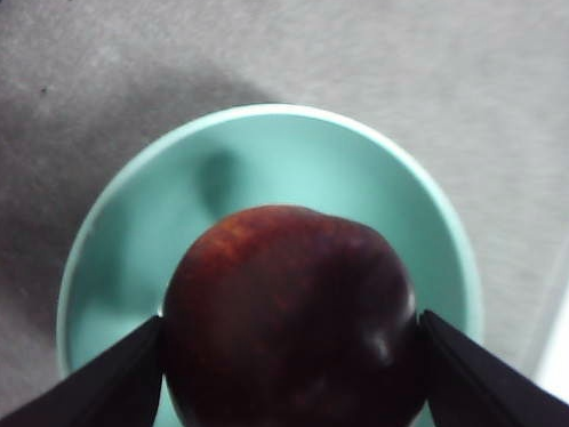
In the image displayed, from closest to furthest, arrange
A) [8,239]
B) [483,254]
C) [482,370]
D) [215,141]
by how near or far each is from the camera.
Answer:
[482,370] < [215,141] < [8,239] < [483,254]

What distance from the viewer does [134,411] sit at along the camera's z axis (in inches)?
4.01

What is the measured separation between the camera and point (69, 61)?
0.188 meters

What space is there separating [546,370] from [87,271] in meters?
0.204

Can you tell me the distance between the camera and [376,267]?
0.112 metres

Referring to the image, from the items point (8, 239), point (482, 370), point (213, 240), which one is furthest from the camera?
point (8, 239)

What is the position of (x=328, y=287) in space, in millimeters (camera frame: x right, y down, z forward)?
(9, 15, 106)

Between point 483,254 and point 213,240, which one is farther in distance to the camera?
point 483,254

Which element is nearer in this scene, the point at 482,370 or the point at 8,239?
the point at 482,370

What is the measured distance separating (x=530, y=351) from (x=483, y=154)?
0.092 meters

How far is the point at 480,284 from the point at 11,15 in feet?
0.700

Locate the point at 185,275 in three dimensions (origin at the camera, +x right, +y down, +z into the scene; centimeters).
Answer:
(-2.2, 1.4, 11.5)

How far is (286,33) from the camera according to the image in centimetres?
21.0

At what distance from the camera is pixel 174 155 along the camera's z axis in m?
0.155

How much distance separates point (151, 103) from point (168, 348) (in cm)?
11.0

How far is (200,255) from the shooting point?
0.116 metres

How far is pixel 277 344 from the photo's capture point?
103 millimetres

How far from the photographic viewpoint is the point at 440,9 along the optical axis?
23.0 cm

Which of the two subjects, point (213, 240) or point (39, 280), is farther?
point (39, 280)

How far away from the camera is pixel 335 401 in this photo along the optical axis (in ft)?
0.336

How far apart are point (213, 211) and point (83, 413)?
108 mm

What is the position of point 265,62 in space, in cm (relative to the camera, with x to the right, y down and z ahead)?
(-0.8, -6.1, 20.7)

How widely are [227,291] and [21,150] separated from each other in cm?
11.6
